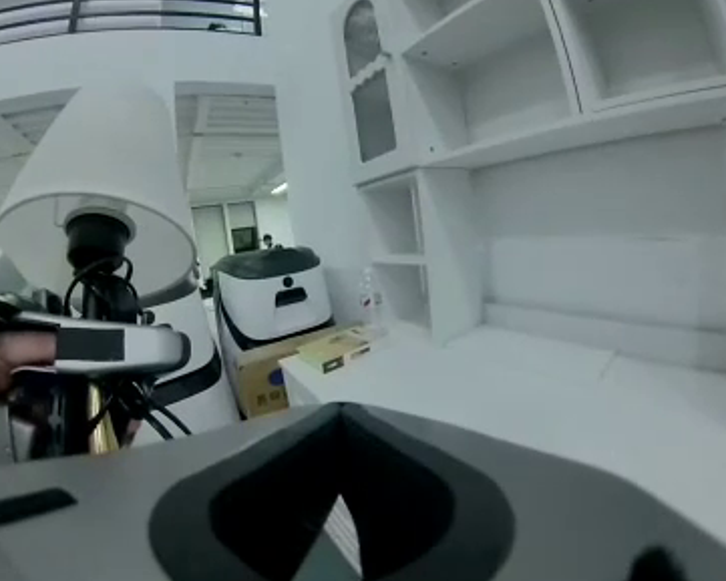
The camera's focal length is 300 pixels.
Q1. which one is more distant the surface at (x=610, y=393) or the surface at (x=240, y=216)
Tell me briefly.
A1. The surface at (x=240, y=216), I'd say.

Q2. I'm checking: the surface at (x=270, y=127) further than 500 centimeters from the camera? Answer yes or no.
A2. no

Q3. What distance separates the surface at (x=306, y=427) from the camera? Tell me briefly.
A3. Roughly 9.7 centimeters from the viewpoint.

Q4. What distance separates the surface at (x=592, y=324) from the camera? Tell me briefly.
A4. I'd estimate 68.9 centimeters.

